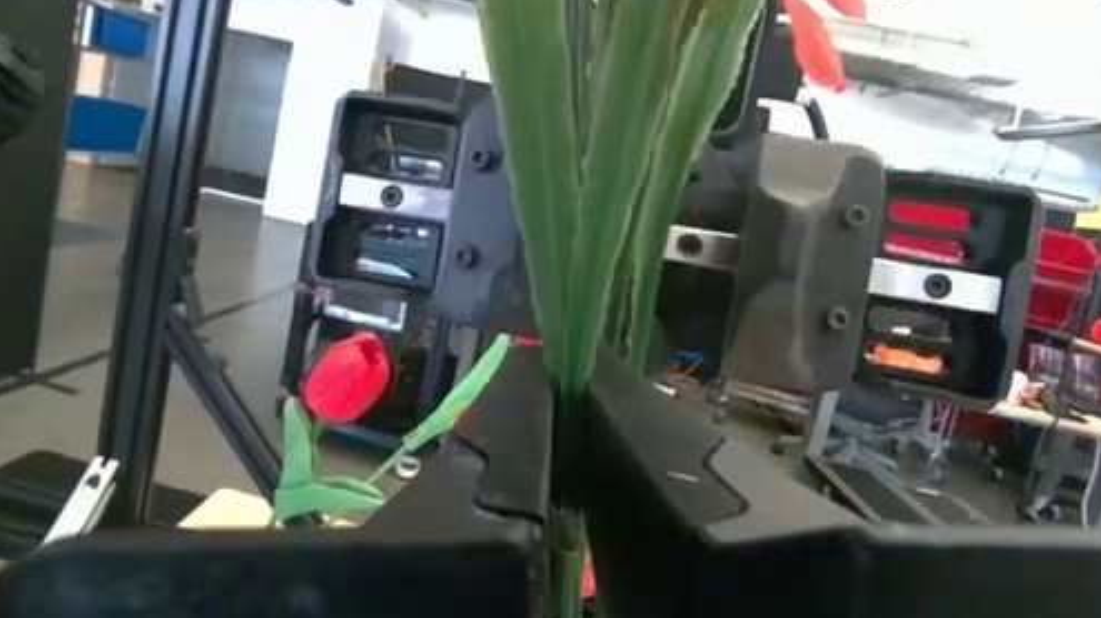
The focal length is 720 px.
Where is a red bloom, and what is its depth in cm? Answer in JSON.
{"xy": [348, 381], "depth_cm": 31.8}
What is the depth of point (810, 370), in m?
0.167
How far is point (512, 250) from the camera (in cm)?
17.5
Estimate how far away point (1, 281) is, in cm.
252.1
